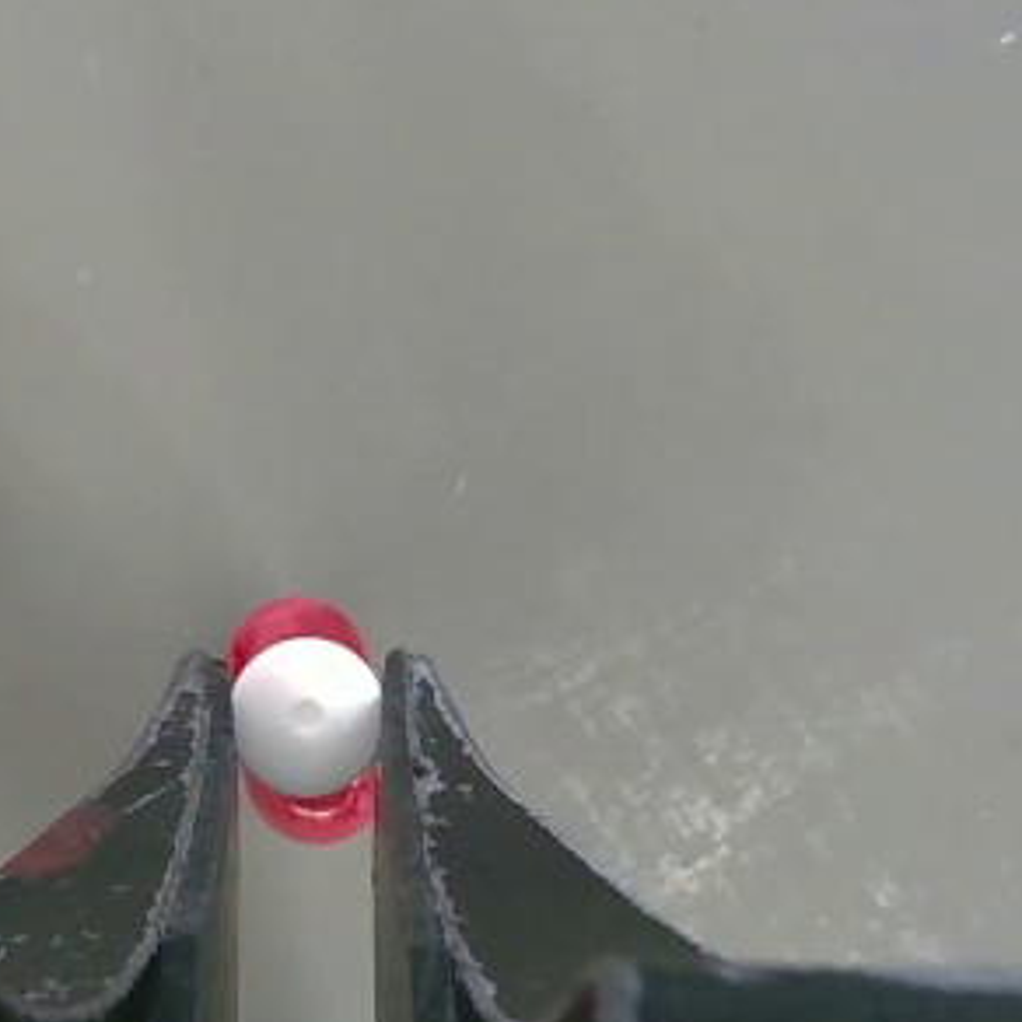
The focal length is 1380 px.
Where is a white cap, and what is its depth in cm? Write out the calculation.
Location: (306, 698)
Endpoints: (306, 638), (306, 796)
Size in pixels = 796 - 638 = 158 px
Actual size ~ 1.8 cm
Distance = focal length * actual size / size in pixels = 1380 * 1.8 / 158 = 15.7 cm
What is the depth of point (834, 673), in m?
0.22
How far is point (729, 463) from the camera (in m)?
0.23
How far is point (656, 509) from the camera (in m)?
0.23
